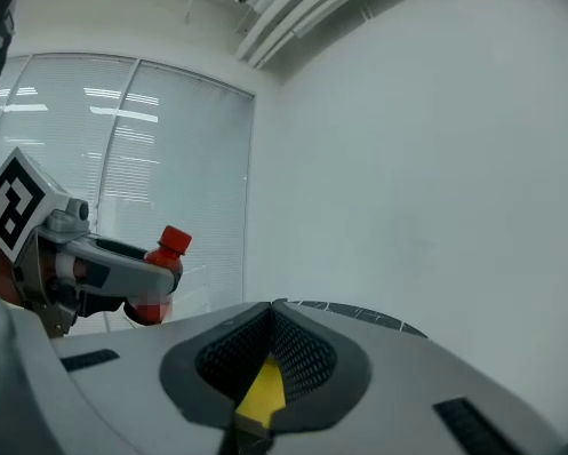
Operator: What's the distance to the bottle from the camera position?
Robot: About 0.148 metres.
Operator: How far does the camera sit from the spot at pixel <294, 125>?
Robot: About 1.310 metres.
